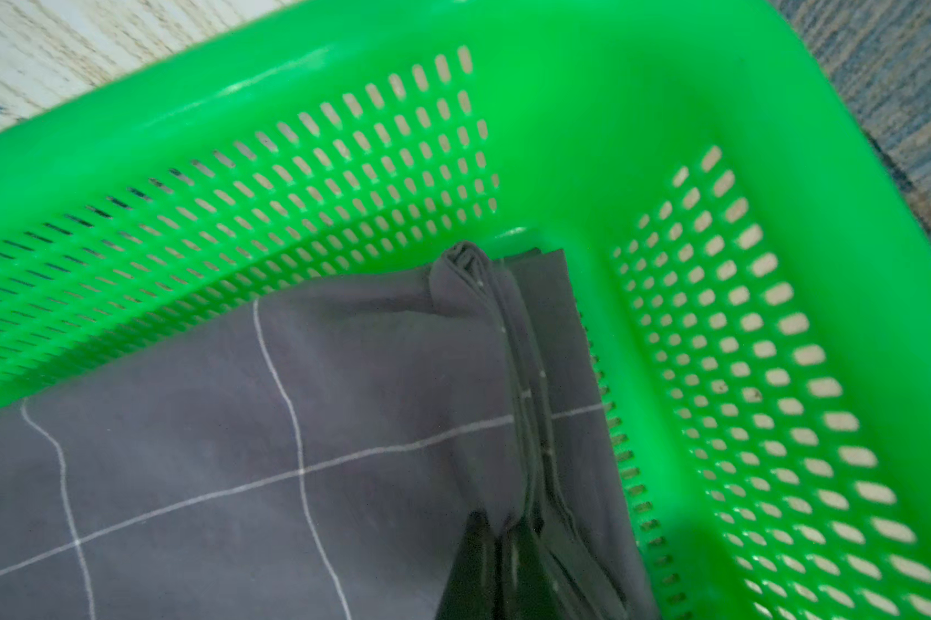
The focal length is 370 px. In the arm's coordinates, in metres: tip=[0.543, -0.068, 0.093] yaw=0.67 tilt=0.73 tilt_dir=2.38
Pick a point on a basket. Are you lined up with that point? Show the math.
Basket: pixel (641, 133)
Spot straight below the gripper: (499, 536)
Error right in the image ≈ 0.044 m
Error up in the image ≈ 0.108 m
Image right, in the arm's axes = (cos(yaw), sin(yaw)) = (cos(0.67), sin(0.67)) = (0.784, 0.621)
Image up, in the arm's axes = (-sin(yaw), cos(yaw)) = (-0.621, 0.784)
Move = error right × image right + error up × image up = 0.044 × (0.784, 0.621) + 0.108 × (-0.621, 0.784) = (-0.033, 0.112) m
Target = tip + move = (0.543, -0.068) + (-0.033, 0.112) = (0.510, 0.044) m
Distance to move = √((-0.033)² + 0.112²) = 0.117 m
Lined up (within 0.02 m)? 0.117 ≥ 0.02, so no
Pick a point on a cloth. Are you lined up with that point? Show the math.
Cloth: pixel (264, 470)
Spot straight below the gripper: (499, 536)
Error right in the image ≈ -0.073 m
Error up in the image ≈ 0.014 m
Image right, in the arm's axes = (cos(yaw), sin(yaw)) = (cos(0.67), sin(0.67)) = (0.784, 0.621)
Image up, in the arm's axes = (-sin(yaw), cos(yaw)) = (-0.621, 0.784)
Move = error right × image right + error up × image up = -0.073 × (0.784, 0.621) + 0.014 × (-0.621, 0.784) = (-0.066, -0.034) m
Target = tip + move = (0.543, -0.068) + (-0.066, -0.034) = (0.477, -0.102) m
Distance to move = √((-0.066)² + (-0.034)²) = 0.074 m
Lined up (within 0.02 m)? 0.074 ≥ 0.02, so no
